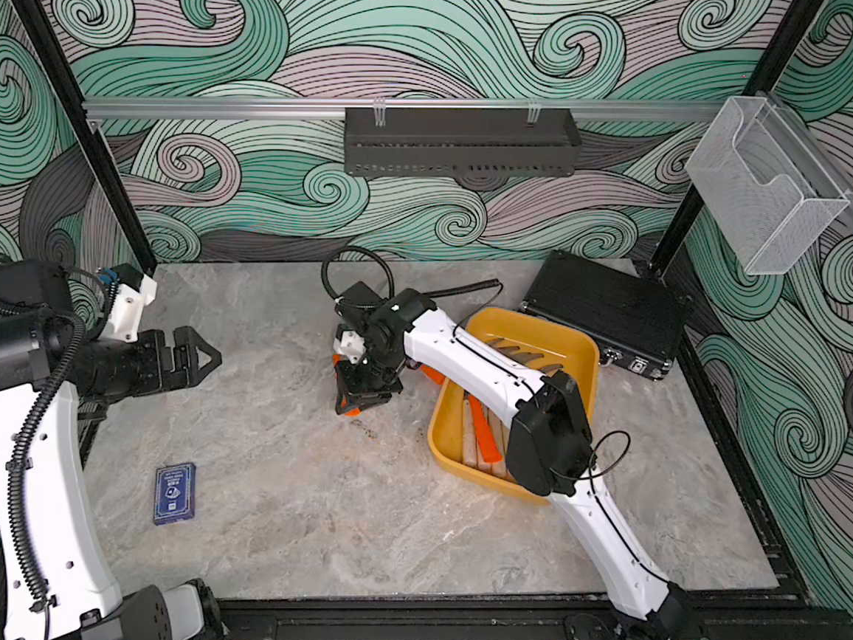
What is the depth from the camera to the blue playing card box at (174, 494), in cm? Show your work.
Real size ~ 9.0 cm
Edges: (174, 465), (174, 522)
Size in the image = 522 - 465 = 57 px
Focal length ~ 540 px
Depth = focal length * real size / size in the image = 540 * 9.0 / 57 = 85.3 cm
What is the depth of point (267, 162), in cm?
108.0
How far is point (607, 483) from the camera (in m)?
0.91
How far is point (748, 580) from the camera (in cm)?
81.0
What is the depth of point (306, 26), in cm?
88.4
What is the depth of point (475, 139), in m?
0.98
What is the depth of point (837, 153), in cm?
79.5
